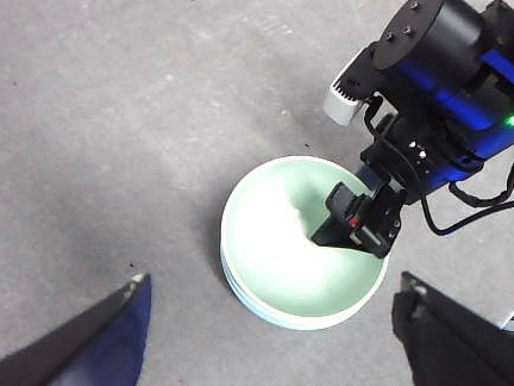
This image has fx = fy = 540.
- Say whether the green bowl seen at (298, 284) is left of the gripper. (Y/N)
- N
- After a 150 mm push forward along its pointing axis, is the end effector still shy of the green bowl? (Y/N)
- Y
